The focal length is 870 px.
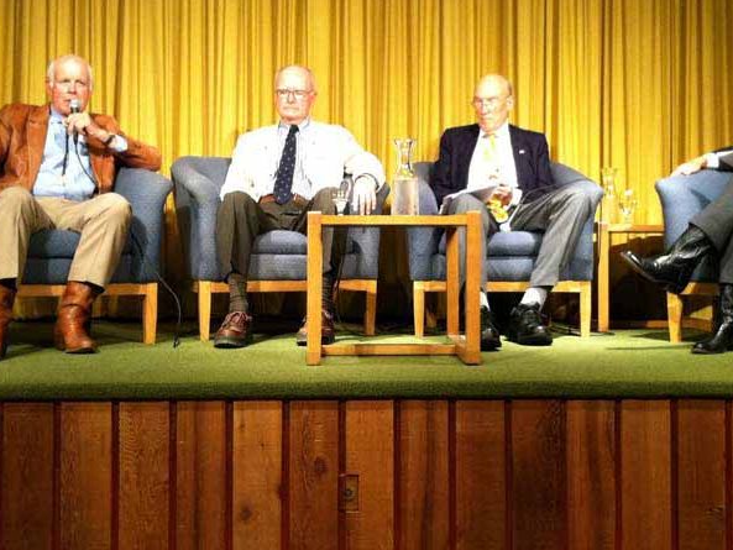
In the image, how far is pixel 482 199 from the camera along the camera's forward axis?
133 inches

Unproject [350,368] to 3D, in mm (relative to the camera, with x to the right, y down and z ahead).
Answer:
(-44, 260, 2409)

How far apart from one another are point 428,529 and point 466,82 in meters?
2.80

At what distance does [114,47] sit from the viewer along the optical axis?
435cm

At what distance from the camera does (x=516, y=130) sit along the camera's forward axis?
3902mm

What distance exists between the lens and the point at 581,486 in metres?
2.16

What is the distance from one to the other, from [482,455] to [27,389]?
113 centimetres

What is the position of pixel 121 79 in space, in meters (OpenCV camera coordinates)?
(-1.22, -0.97, 4.35)

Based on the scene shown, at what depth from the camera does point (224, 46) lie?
4369 millimetres

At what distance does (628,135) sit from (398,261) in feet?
4.54

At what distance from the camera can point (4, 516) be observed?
2.14m

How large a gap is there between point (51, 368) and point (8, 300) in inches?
20.1

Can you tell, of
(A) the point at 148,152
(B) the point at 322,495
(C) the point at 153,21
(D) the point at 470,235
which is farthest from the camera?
(C) the point at 153,21

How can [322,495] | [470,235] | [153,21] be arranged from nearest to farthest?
[322,495] → [470,235] → [153,21]

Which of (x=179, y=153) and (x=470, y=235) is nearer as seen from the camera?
(x=470, y=235)

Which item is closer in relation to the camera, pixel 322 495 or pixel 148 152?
pixel 322 495

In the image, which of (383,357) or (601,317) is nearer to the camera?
(383,357)

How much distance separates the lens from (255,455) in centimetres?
217

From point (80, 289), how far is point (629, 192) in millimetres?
2437

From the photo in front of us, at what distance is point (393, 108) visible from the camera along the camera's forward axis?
14.5 feet

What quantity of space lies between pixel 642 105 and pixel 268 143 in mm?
2037

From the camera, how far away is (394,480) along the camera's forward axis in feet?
7.09

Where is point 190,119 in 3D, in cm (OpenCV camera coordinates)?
(-88, -78, 439)
